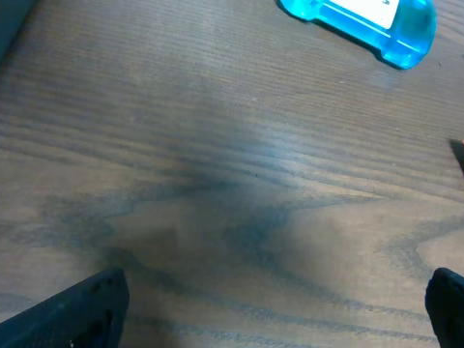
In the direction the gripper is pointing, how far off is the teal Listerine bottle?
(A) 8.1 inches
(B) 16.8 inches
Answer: (A)
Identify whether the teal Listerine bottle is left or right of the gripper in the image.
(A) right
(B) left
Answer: (A)
